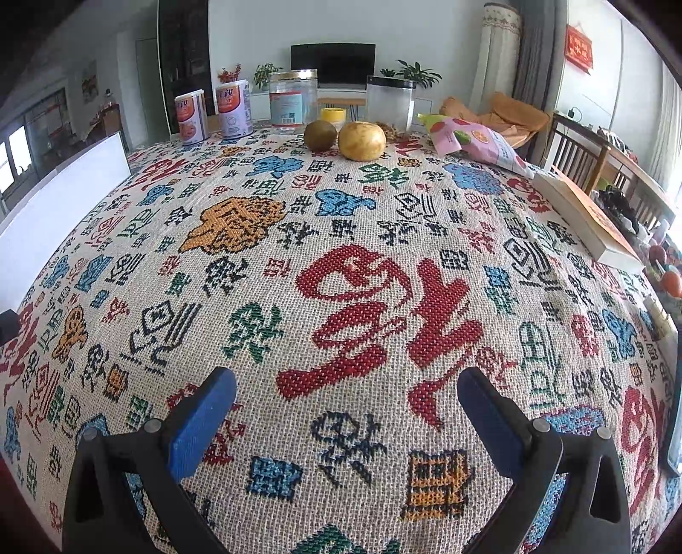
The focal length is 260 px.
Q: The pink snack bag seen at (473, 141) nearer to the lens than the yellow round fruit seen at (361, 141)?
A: nope
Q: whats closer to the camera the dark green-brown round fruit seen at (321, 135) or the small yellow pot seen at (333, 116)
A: the dark green-brown round fruit
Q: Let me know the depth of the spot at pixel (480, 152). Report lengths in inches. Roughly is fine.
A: 14 inches
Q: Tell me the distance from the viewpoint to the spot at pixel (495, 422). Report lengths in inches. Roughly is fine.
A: 3 inches
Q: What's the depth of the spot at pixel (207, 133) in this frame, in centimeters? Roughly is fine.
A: 44 centimeters
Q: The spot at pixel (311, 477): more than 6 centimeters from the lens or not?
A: yep
